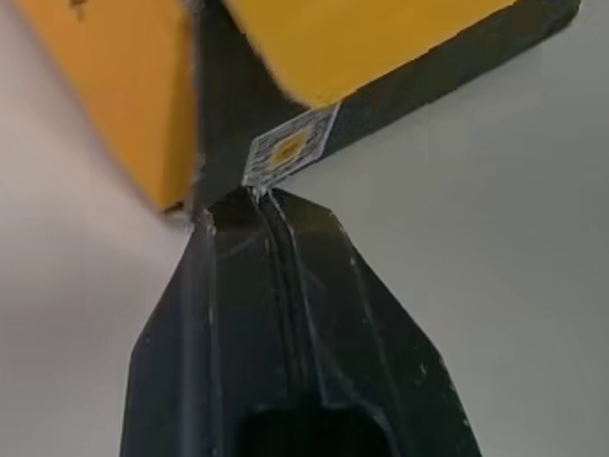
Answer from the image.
lens-to-spot at pixel (370, 433) distance (centimetres) = 6.1
the spot at pixel (245, 316) depth (from camera) (centimetres) = 6.7
estimated 3D distance, the spot at pixel (266, 263) to the spot at pixel (544, 32) (centimetres) = 14.4
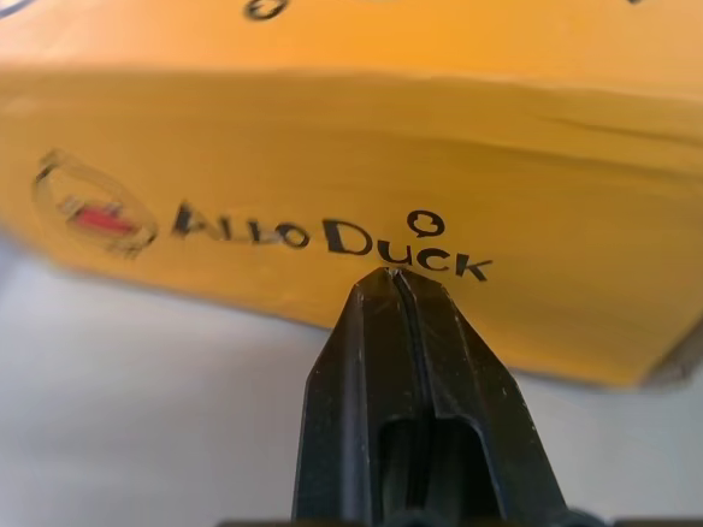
lens-to-spot at pixel (496, 122) distance (centimetres) = 6.2
the spot at pixel (238, 171) depth (from camera) (centimetres) = 8.3
estimated 3D distance, the spot at pixel (359, 309) to the spot at pixel (496, 122) (centimetres) = 3.5
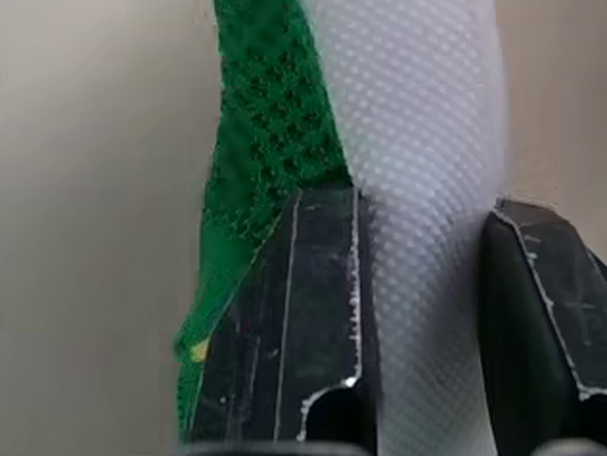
lens-to-spot at pixel (383, 43) distance (centimetres) = 8.2
the spot at pixel (439, 125) depth (from camera) (centimetres) = 8.4
estimated 3D distance, the spot at pixel (322, 376) to the spot at pixel (487, 123) (centimetres) = 3.9
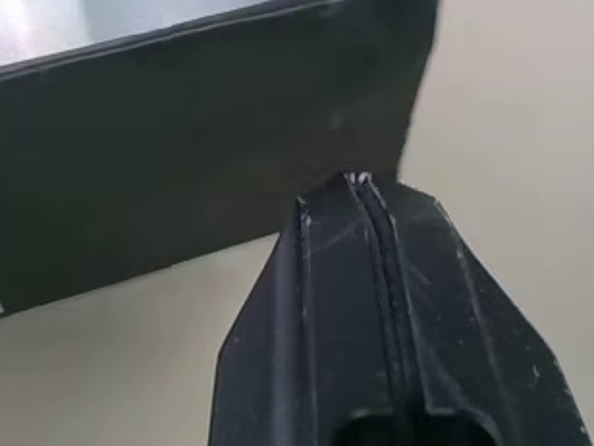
lens-to-spot at pixel (147, 292) distance (centimetres) = 16.6
the spot at pixel (388, 186) depth (from camera) (centimetres) = 8.3
estimated 3D distance, the spot at pixel (388, 186) to the spot at pixel (116, 228) (centimetres) = 8.1
